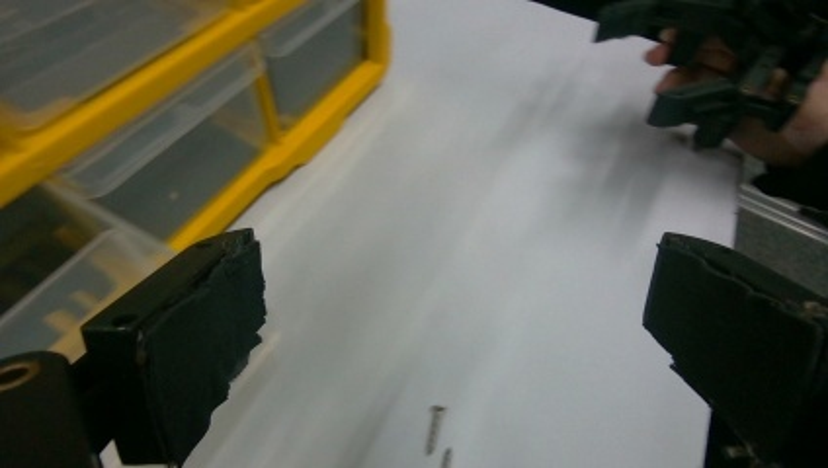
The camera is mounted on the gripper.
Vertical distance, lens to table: 24 cm
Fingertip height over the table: 15 cm
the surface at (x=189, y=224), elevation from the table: 3 cm
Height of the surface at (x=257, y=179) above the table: 2 cm
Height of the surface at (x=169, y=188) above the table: 6 cm
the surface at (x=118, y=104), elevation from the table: 12 cm
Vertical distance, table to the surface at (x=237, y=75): 10 cm
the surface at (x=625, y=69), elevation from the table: 0 cm
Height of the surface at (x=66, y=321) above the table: 8 cm
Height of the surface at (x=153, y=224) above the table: 4 cm
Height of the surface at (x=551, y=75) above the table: 0 cm
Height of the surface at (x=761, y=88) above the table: 11 cm
